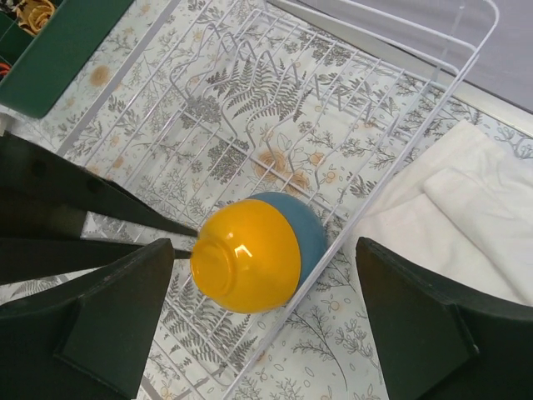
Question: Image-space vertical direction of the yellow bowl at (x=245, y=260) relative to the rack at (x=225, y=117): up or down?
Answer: Down.

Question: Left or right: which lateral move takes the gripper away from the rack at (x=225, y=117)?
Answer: Right.

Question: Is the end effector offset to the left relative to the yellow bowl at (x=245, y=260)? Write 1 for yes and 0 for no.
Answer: 0

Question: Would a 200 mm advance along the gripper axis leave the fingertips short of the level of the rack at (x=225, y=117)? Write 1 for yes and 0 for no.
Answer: 1

